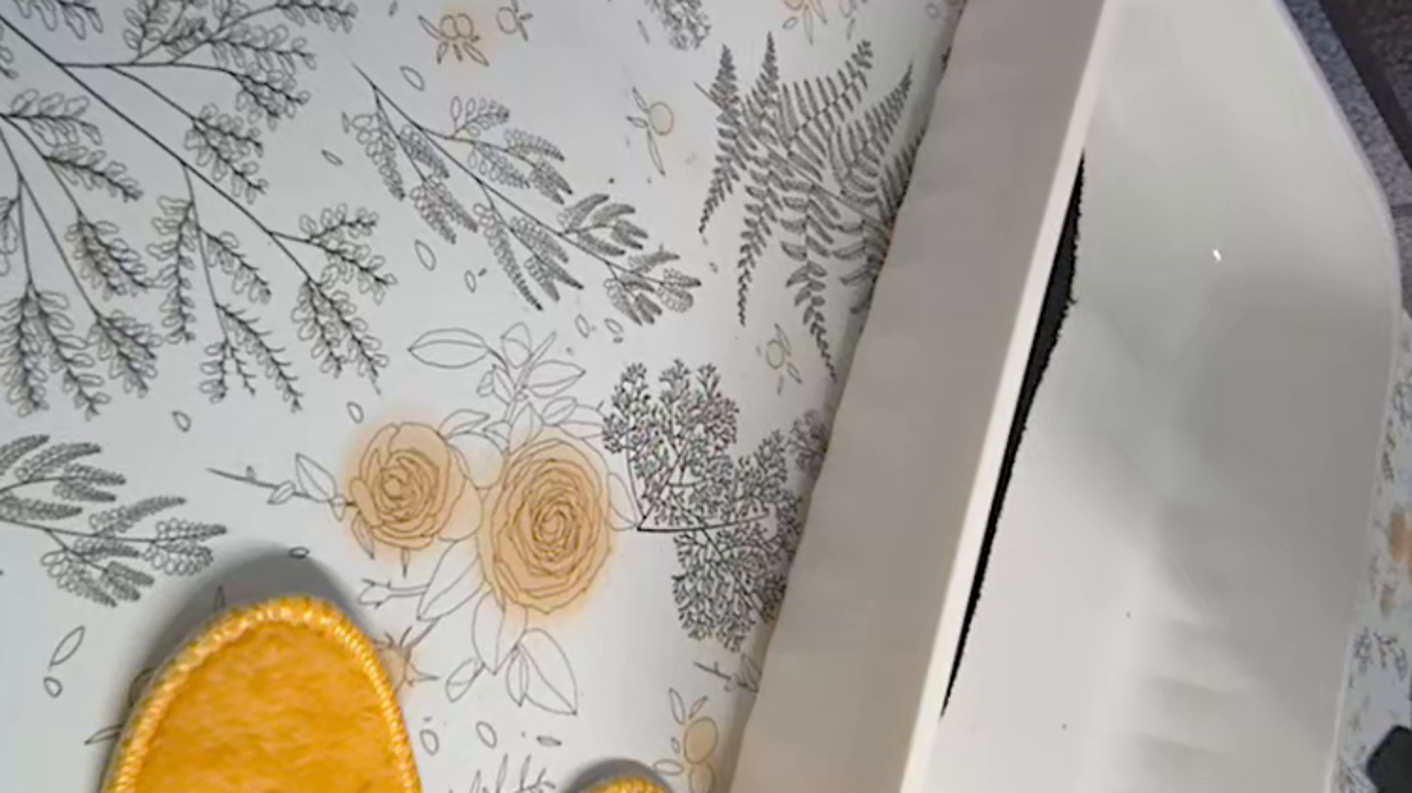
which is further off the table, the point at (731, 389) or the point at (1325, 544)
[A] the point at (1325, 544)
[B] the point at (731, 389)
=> [A] the point at (1325, 544)
